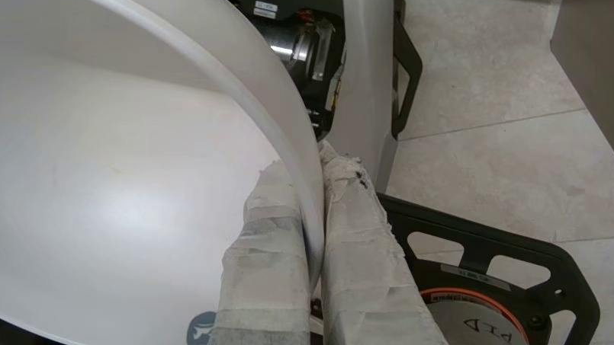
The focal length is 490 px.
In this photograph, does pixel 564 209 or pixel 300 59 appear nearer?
pixel 300 59

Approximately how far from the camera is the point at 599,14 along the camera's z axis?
0.755 meters

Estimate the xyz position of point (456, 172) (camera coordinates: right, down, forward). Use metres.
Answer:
(0.361, 0.002, 1.233)

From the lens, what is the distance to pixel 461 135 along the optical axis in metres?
1.189

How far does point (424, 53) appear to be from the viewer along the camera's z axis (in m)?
1.122

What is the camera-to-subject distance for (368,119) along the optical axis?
37.36 inches

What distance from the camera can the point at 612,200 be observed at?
1.188m

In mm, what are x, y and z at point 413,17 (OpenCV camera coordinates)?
(224, -333, 1091)

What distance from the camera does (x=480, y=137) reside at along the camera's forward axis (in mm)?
1183

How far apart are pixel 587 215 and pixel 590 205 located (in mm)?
27

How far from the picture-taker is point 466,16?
1069mm

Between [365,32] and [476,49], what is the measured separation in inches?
13.01

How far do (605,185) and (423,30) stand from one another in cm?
55.6

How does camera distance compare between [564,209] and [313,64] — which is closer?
[313,64]

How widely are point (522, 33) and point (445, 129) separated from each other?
258mm

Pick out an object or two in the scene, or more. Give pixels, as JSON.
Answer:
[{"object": "white dish", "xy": [31, 147]}]

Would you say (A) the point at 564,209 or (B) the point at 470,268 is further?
(A) the point at 564,209

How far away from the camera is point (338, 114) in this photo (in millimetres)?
979
